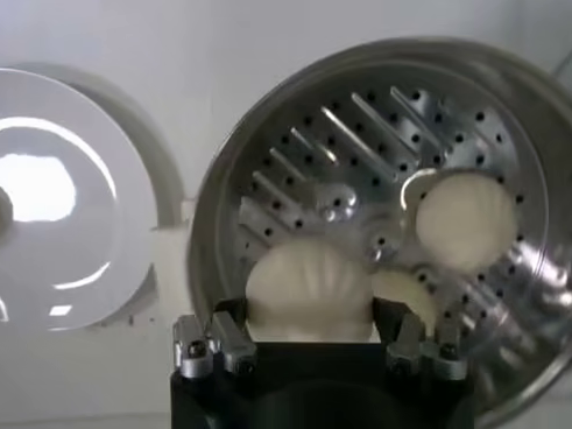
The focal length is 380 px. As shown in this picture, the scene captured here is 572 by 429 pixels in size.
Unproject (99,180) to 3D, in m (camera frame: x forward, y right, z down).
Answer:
(0.460, -0.224, -0.041)

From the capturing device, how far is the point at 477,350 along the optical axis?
337 mm

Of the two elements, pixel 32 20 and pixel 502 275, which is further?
pixel 32 20

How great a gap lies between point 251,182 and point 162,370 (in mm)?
356

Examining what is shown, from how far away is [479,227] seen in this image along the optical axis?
277 mm

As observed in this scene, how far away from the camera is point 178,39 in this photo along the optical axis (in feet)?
1.376

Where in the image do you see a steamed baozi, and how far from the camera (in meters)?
(310, 292), 0.214 meters

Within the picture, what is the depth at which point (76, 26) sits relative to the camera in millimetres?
418

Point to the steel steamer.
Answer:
[381,118]

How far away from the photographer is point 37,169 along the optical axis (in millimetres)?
461

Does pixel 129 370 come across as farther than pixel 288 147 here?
Yes

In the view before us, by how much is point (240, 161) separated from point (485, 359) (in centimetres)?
26.8

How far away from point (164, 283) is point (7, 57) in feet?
1.142

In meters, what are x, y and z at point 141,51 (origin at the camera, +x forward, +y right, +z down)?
(0.424, -0.160, -0.180)

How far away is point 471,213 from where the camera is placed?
10.94 inches

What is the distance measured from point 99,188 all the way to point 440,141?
15.16 inches

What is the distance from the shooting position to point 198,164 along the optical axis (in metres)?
0.456

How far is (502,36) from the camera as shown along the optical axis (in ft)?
1.364

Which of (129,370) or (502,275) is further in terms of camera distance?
(129,370)
